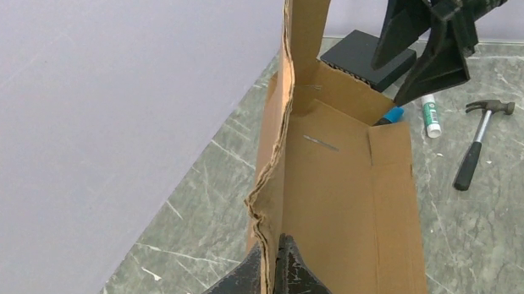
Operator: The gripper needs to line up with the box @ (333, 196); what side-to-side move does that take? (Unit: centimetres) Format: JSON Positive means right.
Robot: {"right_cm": 5.4}
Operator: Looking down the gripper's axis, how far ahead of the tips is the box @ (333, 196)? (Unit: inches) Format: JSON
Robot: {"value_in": 8.5}
